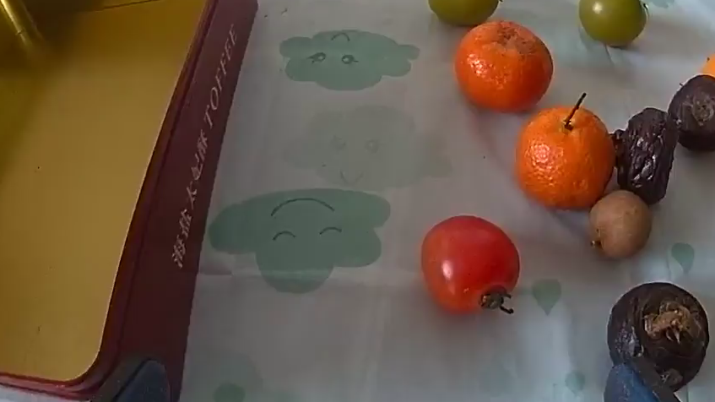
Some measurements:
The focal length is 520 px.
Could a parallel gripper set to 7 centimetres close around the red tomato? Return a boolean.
True
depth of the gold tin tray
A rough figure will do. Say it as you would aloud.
Twenty centimetres
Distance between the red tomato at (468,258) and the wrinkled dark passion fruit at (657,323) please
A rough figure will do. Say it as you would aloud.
Six centimetres
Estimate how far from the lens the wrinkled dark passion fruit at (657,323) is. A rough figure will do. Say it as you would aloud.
Fourteen centimetres
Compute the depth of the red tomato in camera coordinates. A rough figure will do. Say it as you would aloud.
Sixteen centimetres
